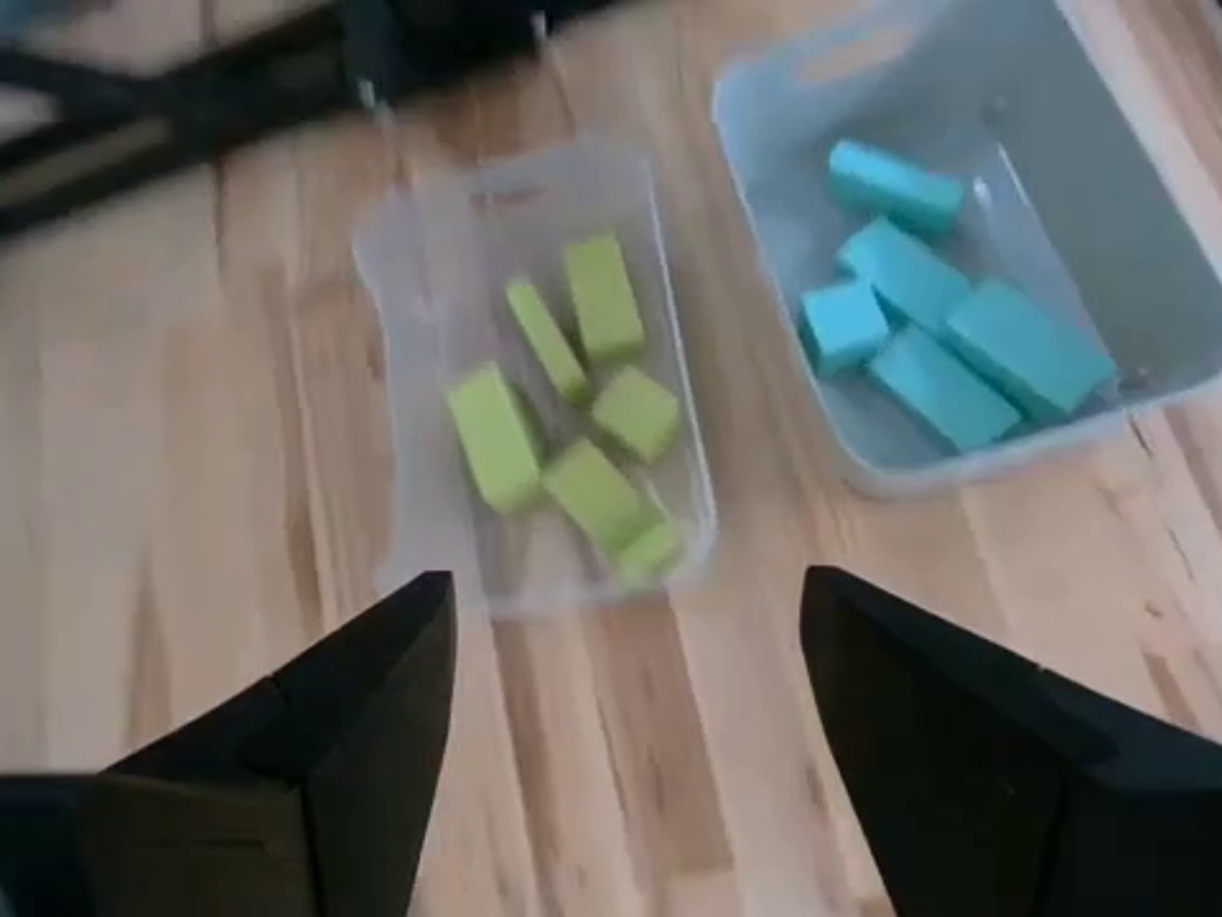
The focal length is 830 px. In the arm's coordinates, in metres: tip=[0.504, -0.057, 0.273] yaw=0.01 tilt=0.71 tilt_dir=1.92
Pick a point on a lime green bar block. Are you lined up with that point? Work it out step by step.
Lime green bar block: at (490, 421)
Where the gripper would land if lowered straight down: (756, 686)
Error right in the picture ≈ -0.114 m
Error up in the picture ≈ 0.119 m
Picture right, in the arm's axes = (cos(yaw), sin(yaw)) = (cos(0.01), sin(0.01)) = (1.000, 0.010)
Picture up, in the arm's axes = (-sin(yaw), cos(yaw)) = (-0.010, 1.000)
Move = error right * picture right + error up * picture up = -0.114 * (1.000, 0.010) + 0.119 * (-0.010, 1.000) = (-0.115, 0.118) m
New position = tip + move = (0.504, -0.057) + (-0.115, 0.118) = (0.389, 0.061) m
Length of the move = sqrt((-0.115)^2 + 0.118^2) = 0.165 m
Lined up (within 0.02 m)? 0.165 >= 0.02, so no
